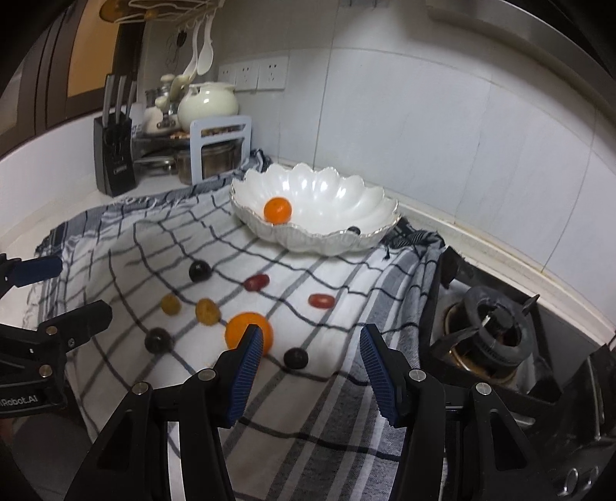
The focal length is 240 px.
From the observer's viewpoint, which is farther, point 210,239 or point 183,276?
point 210,239

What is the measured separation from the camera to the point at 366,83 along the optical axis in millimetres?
364

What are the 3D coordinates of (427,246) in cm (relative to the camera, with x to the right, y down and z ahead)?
(20.3, -3.3, 38.0)

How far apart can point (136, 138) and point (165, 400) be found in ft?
2.57

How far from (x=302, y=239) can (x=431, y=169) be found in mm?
312

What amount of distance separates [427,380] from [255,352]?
75 millimetres

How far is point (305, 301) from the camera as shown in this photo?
270 millimetres

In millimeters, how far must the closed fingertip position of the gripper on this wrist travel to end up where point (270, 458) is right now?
114

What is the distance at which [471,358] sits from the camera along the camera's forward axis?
0.642ft

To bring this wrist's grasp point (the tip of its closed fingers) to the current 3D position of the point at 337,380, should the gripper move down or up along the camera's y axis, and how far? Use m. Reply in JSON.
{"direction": "down", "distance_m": 0.060}

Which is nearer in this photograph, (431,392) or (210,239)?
(431,392)

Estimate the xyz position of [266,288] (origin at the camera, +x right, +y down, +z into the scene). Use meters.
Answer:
(-0.054, 0.029, 0.281)

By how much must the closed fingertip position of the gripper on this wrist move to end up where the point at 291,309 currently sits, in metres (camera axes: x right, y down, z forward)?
(-0.023, 0.013, 0.128)

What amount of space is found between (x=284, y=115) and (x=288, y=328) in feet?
1.64

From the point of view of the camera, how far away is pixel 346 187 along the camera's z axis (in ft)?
1.55

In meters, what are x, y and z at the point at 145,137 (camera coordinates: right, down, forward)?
(-0.476, -0.364, 0.483)

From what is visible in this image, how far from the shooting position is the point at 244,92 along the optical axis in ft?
1.64

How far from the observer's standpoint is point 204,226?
0.37m

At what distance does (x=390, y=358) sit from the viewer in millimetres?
87

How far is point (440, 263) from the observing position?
11.16 inches

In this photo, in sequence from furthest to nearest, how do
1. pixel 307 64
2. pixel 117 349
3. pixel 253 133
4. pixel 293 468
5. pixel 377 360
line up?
pixel 253 133, pixel 307 64, pixel 117 349, pixel 293 468, pixel 377 360

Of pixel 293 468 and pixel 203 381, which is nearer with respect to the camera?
pixel 203 381

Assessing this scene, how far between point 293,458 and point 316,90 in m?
0.60

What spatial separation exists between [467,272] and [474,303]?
5.5cm

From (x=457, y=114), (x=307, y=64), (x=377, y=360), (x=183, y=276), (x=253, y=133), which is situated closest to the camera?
(x=377, y=360)

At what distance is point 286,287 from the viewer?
0.28 metres

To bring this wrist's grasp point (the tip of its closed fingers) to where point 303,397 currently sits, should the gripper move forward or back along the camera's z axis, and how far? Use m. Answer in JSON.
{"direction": "forward", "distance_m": 0.051}
